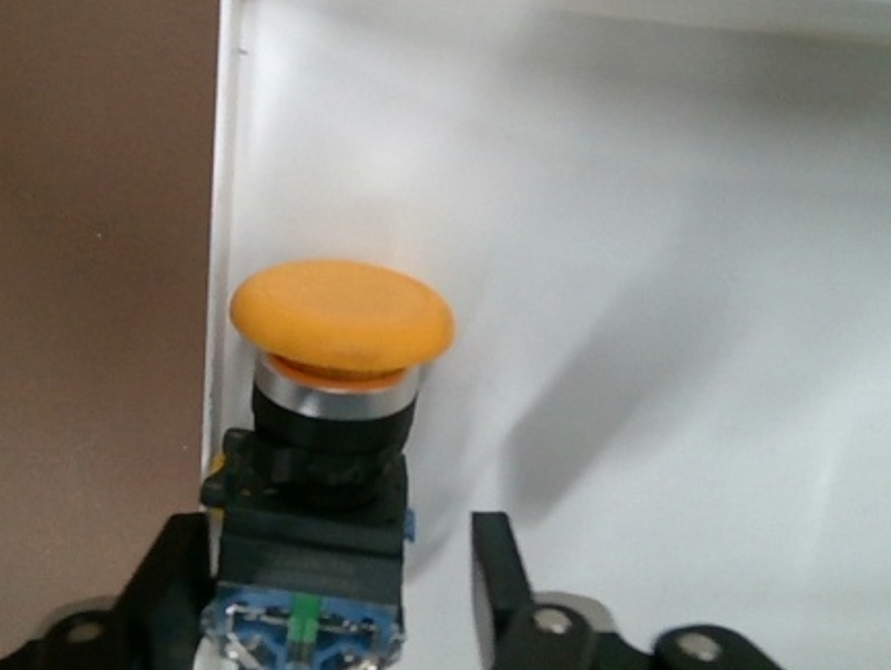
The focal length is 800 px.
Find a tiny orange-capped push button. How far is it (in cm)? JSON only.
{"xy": [347, 319], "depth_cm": 13.3}
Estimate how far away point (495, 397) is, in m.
0.164
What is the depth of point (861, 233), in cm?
15.0
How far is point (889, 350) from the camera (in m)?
0.156
